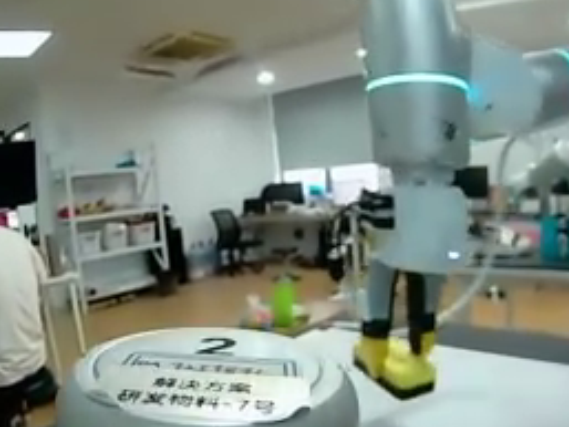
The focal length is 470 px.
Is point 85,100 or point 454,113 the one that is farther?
point 85,100

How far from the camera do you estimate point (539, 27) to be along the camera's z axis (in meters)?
3.846

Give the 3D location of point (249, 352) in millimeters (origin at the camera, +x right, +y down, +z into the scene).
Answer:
(-6, 26, 84)

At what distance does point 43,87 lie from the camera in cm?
467.2

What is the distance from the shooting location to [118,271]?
4936 mm

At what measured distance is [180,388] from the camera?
0.069 metres

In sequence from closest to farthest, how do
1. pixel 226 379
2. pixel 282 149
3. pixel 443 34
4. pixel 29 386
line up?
pixel 226 379
pixel 443 34
pixel 29 386
pixel 282 149

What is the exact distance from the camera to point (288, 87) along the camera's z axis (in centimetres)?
616.9

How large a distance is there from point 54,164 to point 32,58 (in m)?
1.317

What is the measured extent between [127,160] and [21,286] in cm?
394.2

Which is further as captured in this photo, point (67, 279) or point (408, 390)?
point (67, 279)

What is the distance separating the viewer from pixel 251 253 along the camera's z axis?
6.122m

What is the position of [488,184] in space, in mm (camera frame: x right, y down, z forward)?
(2099, -348, 4516)

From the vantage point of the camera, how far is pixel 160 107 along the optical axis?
557.9 cm

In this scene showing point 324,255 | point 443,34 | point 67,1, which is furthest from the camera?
point 324,255

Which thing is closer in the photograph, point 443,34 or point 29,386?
point 443,34

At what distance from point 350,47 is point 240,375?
520.7cm

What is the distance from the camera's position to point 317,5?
374.7 cm

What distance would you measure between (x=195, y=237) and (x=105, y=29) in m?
2.940

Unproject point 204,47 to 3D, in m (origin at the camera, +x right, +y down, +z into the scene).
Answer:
(-0.757, -1.710, 4.529)

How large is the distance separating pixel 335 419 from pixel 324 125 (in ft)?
19.999

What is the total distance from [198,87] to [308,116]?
4.838 ft

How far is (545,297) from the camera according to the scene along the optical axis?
140.00 inches
